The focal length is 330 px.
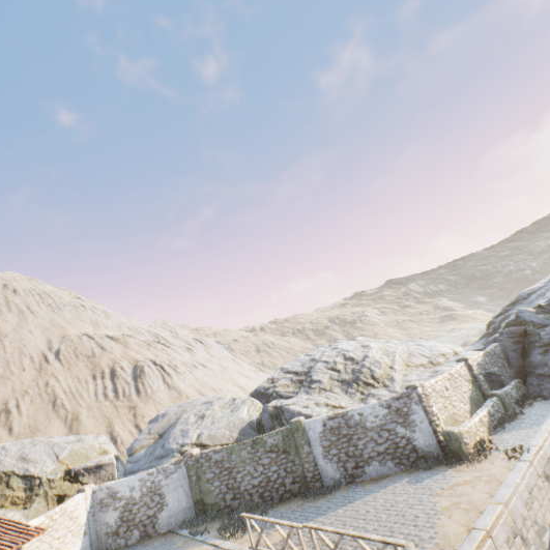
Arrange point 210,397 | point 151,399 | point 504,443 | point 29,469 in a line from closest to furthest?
1. point 504,443
2. point 29,469
3. point 210,397
4. point 151,399

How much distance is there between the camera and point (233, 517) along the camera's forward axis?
1560 centimetres

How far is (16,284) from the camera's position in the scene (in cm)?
7169

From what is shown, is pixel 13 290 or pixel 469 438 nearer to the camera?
pixel 469 438

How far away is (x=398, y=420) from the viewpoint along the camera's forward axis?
16046mm

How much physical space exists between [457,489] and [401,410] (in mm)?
3909

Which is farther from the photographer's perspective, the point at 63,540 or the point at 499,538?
the point at 63,540

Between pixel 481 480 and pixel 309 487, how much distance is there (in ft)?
24.3

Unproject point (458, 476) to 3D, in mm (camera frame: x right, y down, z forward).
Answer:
(6846, 7625, 13337)

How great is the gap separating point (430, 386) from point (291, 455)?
7.59m

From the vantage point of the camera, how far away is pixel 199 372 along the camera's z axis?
55.6 meters

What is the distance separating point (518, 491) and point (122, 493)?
17856 millimetres

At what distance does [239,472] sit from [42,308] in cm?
6819

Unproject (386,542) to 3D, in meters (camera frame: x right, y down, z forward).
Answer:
(2.58, 6.27, 8.23)

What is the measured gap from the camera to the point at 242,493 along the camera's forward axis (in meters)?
17.1

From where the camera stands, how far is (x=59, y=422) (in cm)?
3786

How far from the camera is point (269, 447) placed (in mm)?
17181

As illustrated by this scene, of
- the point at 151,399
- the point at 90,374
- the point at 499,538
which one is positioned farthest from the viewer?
the point at 90,374

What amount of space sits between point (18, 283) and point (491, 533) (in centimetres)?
9141

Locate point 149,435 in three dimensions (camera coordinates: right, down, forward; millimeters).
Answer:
(-9146, 11589, 23802)

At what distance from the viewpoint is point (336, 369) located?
26.2m

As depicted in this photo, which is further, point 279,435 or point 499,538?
point 279,435

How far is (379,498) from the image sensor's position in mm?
13542
